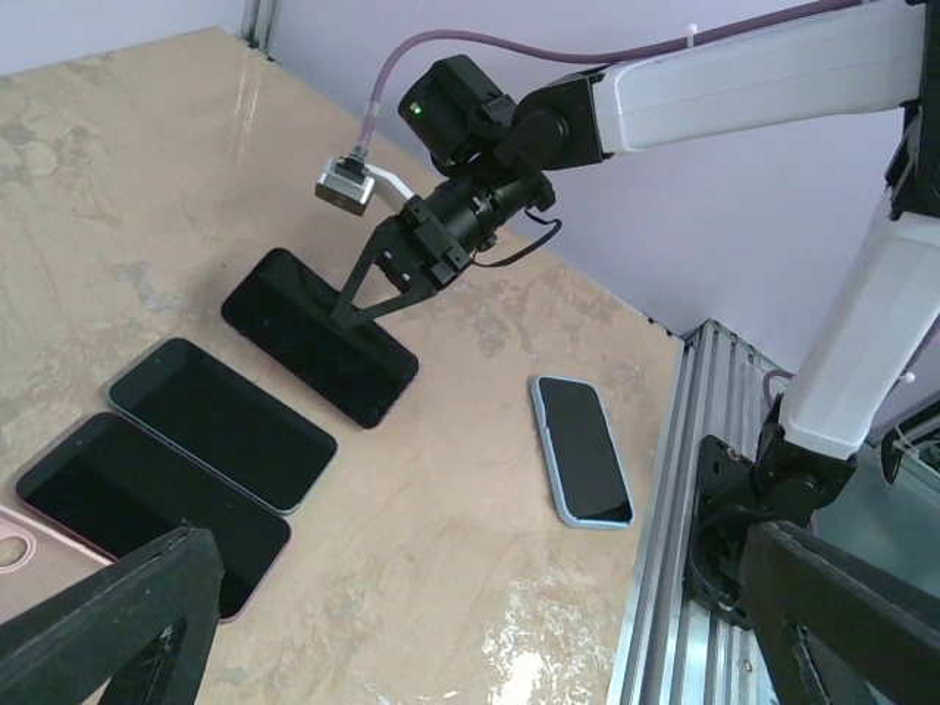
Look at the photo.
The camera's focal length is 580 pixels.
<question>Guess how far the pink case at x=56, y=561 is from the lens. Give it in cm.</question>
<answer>roughly 30.8 centimeters</answer>
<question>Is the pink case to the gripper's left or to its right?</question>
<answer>left</answer>
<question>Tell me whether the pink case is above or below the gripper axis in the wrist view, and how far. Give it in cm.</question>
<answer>16.3 centimeters down</answer>
